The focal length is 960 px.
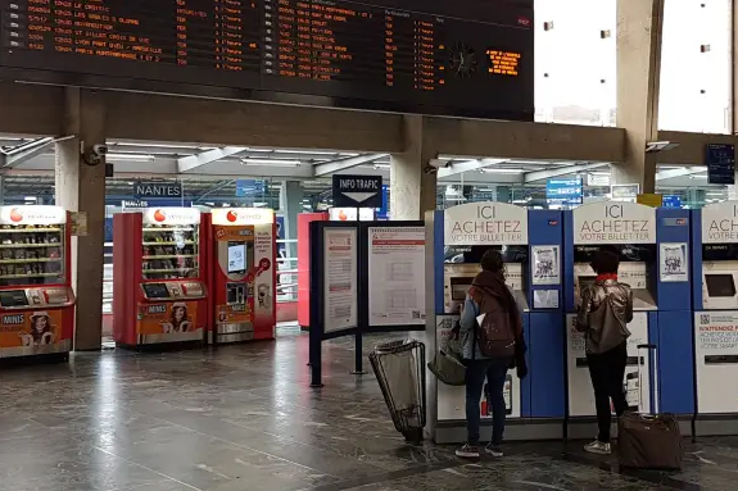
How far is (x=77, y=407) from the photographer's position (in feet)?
27.9

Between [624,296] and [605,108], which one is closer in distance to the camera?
[624,296]

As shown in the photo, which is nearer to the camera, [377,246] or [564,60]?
[377,246]

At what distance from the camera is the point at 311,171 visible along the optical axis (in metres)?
17.5

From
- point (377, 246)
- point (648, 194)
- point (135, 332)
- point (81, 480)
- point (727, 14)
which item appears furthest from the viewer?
point (727, 14)

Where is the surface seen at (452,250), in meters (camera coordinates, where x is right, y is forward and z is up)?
(0.61, 7.01, -0.04)

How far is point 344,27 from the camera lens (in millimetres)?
11332

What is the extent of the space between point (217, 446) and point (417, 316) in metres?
3.80

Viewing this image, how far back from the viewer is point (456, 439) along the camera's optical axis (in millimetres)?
6790

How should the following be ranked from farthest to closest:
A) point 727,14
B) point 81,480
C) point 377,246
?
1. point 727,14
2. point 377,246
3. point 81,480

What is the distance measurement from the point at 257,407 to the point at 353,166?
8515 millimetres

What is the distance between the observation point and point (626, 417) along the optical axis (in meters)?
5.89

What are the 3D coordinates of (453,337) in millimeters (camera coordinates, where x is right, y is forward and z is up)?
(583, 6590, -633)

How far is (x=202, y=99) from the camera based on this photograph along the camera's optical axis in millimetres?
12120

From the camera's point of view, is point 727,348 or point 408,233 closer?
point 727,348

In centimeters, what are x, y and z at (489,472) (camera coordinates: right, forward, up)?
(75, 595, -140)

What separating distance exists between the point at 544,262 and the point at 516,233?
291mm

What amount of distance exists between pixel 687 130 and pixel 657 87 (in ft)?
7.51

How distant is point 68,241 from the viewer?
1136 cm

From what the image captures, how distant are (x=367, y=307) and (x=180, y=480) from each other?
4.36m

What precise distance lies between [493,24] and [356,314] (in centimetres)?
466

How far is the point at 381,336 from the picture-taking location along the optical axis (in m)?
13.1

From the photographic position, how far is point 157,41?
33.4 ft
